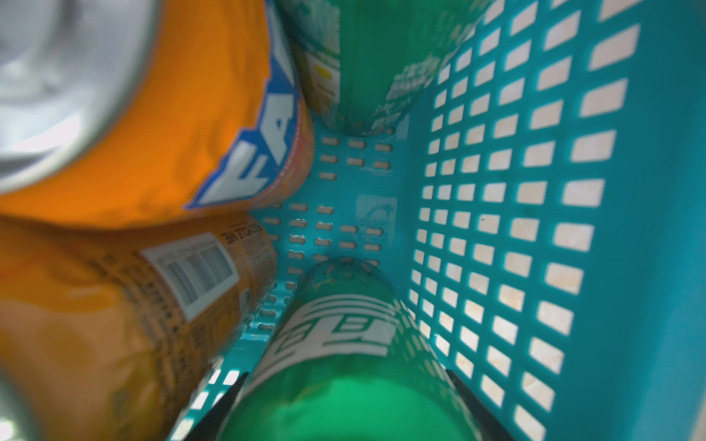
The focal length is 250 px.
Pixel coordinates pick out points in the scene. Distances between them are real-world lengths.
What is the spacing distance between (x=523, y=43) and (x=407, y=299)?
11.6 cm

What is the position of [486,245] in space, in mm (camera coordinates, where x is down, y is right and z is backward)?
(4, 51, -92)

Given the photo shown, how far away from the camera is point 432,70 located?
69 millimetres

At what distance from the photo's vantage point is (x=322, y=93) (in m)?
0.087

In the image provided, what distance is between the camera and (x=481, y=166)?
0.095m

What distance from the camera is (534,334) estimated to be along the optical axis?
7.2 cm

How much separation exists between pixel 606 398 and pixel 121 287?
108 mm

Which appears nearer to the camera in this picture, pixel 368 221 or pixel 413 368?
pixel 413 368

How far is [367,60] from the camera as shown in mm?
61

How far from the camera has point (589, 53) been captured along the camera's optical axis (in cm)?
6.2

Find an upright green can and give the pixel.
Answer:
(343,415)

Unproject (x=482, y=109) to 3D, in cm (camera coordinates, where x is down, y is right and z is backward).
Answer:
(-4.5, 5.2, -9.5)

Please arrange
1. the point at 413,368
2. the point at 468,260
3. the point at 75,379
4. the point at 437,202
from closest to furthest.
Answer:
the point at 75,379 < the point at 413,368 < the point at 468,260 < the point at 437,202

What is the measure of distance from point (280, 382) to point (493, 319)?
7.3cm

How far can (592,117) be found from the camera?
0.061m

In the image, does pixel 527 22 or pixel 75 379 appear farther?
pixel 527 22

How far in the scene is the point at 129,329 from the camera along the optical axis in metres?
0.049
